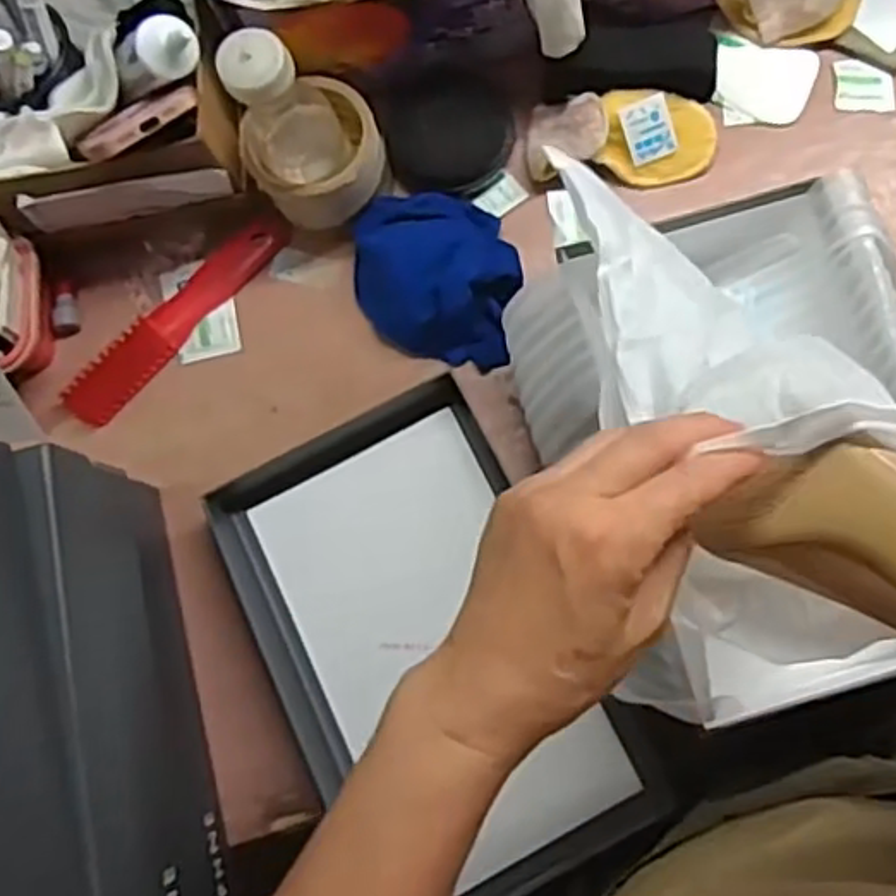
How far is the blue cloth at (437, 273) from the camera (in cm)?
66.3
